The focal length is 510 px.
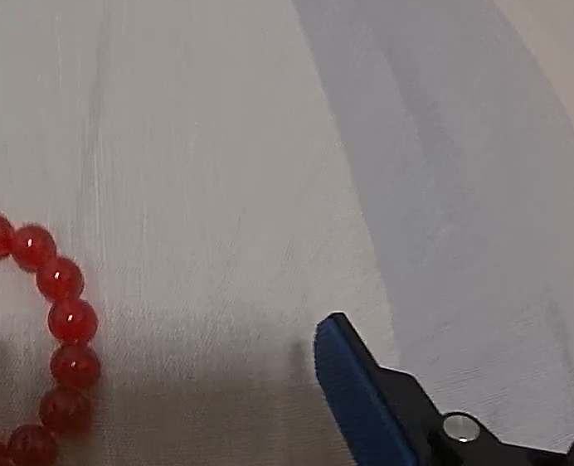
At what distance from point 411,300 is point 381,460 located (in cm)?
9.1

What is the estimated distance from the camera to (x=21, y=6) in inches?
7.61

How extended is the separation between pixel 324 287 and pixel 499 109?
0.446 ft

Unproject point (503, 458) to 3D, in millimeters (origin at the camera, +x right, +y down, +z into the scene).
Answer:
(39, 38, 76)

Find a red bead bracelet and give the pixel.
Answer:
[10, 339]

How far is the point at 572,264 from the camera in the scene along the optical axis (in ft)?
0.654

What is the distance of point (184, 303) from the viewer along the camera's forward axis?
0.497ft

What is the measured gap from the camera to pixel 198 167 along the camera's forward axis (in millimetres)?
175

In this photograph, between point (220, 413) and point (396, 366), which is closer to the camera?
point (220, 413)

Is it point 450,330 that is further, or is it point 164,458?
point 450,330

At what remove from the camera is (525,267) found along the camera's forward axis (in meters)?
0.192

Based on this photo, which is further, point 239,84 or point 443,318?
point 239,84

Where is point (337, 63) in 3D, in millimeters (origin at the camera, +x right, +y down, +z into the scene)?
(24, -73, 217)

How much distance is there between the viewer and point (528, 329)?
0.180 meters

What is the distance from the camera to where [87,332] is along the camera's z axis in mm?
135

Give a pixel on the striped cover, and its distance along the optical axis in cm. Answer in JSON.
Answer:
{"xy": [226, 24], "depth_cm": 21.3}

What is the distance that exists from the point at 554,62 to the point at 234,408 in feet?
0.868

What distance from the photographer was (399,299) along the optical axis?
6.71 inches

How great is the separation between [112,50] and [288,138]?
8.1cm
